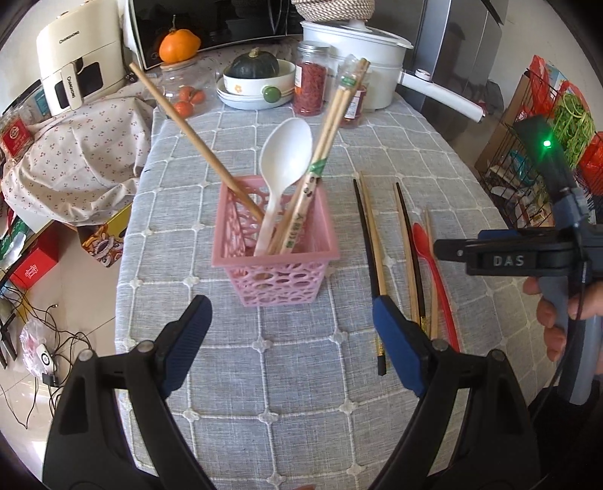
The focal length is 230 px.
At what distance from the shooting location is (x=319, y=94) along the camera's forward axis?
0.369 metres

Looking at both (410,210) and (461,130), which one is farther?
(461,130)

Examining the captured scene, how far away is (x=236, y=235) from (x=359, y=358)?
0.156 m

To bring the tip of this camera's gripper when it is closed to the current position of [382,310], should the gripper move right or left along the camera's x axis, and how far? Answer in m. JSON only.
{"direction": "right", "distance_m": 0.044}

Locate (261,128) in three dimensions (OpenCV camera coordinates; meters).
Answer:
(-0.051, -0.189, 0.371)

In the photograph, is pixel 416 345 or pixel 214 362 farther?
pixel 214 362

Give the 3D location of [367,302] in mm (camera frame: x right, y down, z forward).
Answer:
(76, 65, 218)

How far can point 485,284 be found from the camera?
0.726 ft

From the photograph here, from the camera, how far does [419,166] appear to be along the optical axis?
33.7cm

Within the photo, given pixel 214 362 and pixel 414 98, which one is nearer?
pixel 214 362

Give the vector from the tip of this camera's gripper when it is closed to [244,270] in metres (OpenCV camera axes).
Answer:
(-0.031, -0.012, 0.021)

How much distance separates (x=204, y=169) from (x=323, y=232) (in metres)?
0.237

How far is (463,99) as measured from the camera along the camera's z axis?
1.058ft

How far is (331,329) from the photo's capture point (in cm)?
20.3

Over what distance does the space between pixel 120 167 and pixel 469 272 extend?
2.249 ft

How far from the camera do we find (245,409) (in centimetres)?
15.9

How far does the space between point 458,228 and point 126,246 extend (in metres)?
0.454

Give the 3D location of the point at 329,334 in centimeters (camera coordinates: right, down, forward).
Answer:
(3.6, 9.0, 20.0)

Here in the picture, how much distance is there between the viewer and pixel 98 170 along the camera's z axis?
403mm

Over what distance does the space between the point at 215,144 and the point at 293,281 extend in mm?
283

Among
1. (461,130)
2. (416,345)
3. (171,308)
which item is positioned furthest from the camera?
(461,130)

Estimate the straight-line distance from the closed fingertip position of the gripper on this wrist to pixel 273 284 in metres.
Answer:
0.042

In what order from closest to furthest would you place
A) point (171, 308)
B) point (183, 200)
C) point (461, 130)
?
point (171, 308), point (183, 200), point (461, 130)

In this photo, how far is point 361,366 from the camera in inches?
7.20

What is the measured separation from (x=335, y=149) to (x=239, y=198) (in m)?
0.236

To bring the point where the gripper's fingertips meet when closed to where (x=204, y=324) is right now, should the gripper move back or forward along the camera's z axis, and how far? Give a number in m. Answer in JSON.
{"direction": "back", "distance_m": 0.032}

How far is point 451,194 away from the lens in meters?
0.306
